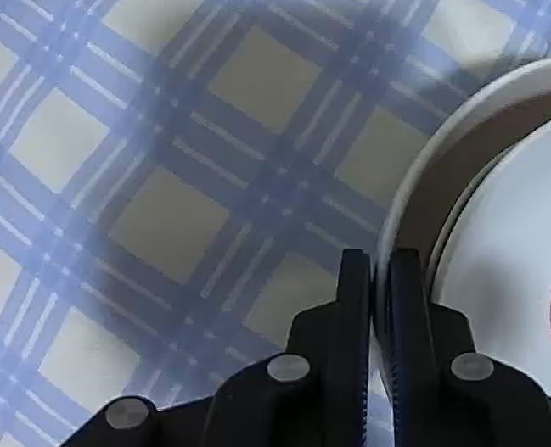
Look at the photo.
Q1. Judging from the image, how far is point (x=165, y=23) from point (x=525, y=433), in millimeters?
A1. 168

Q2. Less than 270 mm between the lens and point (x=143, y=228)? (yes/no)
A2. Yes

Q3. Depth estimate for point (x=217, y=95), please. Report lengths in millimeters.
A3. 171

Q4. Give me the depth of point (x=498, y=172). Report lengths in millimeters.
A4. 117

Q5. Estimate the camera's range to point (x=525, y=433). Report lengths in millimeters.
A5. 61

Q6. Tell me the distance from the camera to point (x=45, y=64). Report lengths in millimeters.
A6. 177

Q7. Could you tell me how far apart point (x=45, y=64) and point (x=498, y=172) really are, in millimeters?
A7. 160

